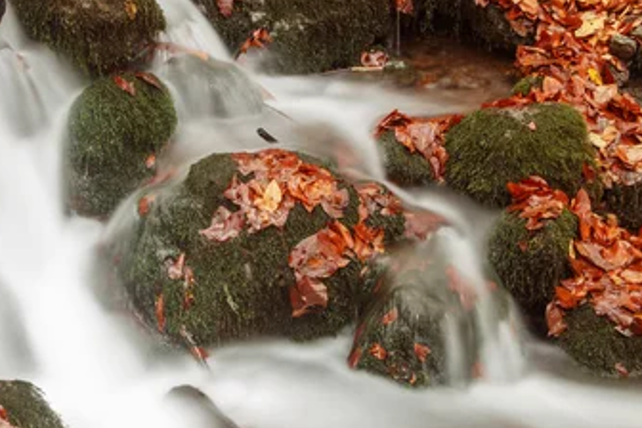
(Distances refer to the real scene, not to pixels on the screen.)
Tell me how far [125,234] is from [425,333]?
6.75 feet

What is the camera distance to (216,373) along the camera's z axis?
5.47 metres

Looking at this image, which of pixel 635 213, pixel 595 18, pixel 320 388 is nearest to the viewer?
pixel 320 388

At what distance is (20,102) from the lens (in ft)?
21.0

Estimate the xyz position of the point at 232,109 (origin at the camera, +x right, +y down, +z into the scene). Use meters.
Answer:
(-0.69, -0.81, 7.02)

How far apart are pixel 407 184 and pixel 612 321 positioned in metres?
1.68

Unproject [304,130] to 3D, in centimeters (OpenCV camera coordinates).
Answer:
(-13, -65, 707)

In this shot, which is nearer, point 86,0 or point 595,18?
point 86,0

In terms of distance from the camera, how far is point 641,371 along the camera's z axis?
5.81 m

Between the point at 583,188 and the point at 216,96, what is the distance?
277 centimetres

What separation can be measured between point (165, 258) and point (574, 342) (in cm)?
266

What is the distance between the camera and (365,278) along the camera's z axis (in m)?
5.73

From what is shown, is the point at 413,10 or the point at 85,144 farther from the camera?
the point at 413,10

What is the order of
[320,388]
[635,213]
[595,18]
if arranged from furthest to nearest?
[595,18] → [635,213] → [320,388]

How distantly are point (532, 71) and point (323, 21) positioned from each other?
5.91 feet

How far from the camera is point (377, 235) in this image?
5.89 meters

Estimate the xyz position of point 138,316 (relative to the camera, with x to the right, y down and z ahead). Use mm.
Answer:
(-1168, 653, 5666)

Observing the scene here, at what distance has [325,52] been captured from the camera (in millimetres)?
7966

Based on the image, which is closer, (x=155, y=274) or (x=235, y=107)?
(x=155, y=274)

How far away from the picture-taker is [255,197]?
568cm

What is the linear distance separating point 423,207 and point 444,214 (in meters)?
0.16

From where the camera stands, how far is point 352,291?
570 cm

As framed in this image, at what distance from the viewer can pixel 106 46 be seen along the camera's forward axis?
253 inches
